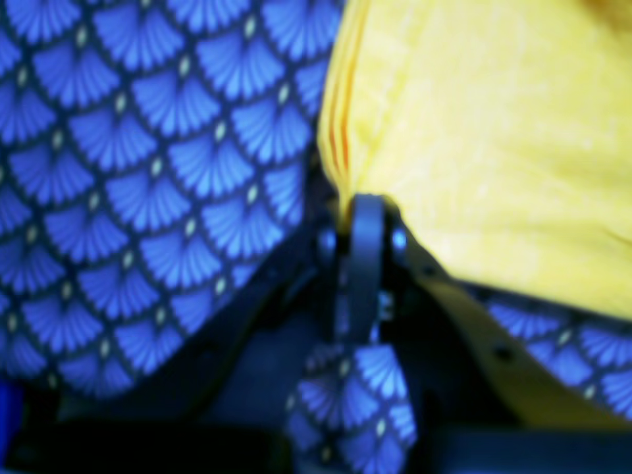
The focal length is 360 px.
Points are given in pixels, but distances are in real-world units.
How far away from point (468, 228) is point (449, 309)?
0.062m

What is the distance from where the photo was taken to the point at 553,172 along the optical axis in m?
0.122

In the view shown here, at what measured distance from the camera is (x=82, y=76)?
146 mm

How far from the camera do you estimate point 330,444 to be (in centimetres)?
14.6

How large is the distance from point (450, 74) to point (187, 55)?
0.098 metres

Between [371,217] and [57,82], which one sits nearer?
[371,217]

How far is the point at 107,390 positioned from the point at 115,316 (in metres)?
0.030

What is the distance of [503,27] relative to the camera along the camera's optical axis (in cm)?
11.9

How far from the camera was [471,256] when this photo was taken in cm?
12.4

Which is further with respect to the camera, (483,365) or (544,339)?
(544,339)

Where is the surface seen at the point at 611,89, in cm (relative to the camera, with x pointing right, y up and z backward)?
(10.5, 5.3, -11.7)

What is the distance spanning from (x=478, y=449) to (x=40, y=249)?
173 mm

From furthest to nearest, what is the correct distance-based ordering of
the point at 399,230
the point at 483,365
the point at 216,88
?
the point at 216,88 → the point at 399,230 → the point at 483,365

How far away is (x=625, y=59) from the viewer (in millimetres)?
115

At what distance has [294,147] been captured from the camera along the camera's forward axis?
14.0cm

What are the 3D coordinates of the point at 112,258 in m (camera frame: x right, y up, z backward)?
(-0.080, -0.009, -0.150)

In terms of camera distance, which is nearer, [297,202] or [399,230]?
[399,230]

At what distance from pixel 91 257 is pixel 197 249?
0.043 metres

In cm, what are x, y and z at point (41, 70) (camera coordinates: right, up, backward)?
(-10.5, 6.4, -14.8)

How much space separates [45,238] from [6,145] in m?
0.039

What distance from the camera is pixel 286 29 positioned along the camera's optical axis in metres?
0.135

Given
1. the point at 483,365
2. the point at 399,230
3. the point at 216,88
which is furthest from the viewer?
the point at 216,88

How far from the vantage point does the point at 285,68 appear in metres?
0.137
